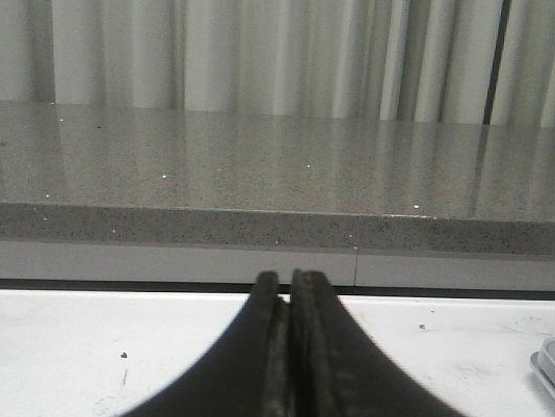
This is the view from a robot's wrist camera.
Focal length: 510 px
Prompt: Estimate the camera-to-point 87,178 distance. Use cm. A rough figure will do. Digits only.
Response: 61

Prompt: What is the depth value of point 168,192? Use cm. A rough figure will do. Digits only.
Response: 57

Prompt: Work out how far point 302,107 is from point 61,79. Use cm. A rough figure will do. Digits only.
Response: 51

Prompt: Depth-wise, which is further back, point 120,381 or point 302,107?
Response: point 302,107

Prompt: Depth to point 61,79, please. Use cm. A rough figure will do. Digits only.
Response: 108

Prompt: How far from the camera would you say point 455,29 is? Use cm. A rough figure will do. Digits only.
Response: 111

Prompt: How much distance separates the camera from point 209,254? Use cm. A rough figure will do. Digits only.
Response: 55

